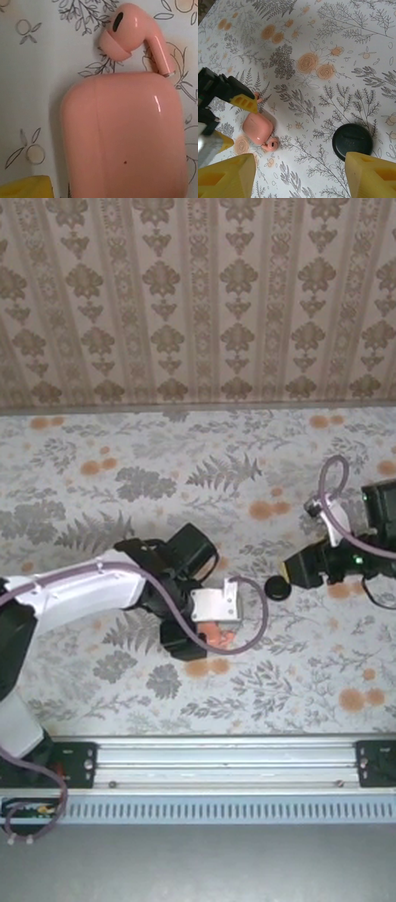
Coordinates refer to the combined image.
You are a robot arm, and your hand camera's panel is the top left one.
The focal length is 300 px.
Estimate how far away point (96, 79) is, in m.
0.106
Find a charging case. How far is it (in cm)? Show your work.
Pixel: (125, 147)
Opposite edges: (66, 157), (184, 145)
Apparent size = √((184 - 66)² + (157 - 145)²) = 119 px
Actual size ≈ 4.3 cm
Distance from the camera = focal length × actual size / apparent size = 300 × 4.3 / 119 = 10.8 cm
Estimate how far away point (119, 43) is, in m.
0.108
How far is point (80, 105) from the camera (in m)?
0.102
